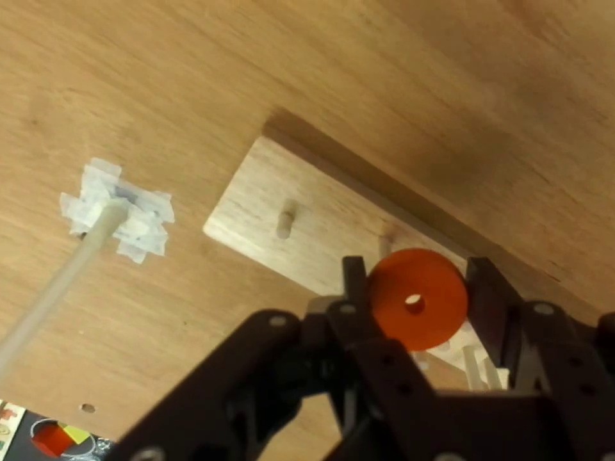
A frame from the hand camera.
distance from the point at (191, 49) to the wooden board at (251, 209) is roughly 63 millimetres
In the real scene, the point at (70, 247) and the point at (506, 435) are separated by 206 millimetres, point to point.
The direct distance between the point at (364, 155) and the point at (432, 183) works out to 31 millimetres.
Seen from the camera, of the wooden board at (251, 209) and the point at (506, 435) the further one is the wooden board at (251, 209).
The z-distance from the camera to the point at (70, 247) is 225 millimetres.
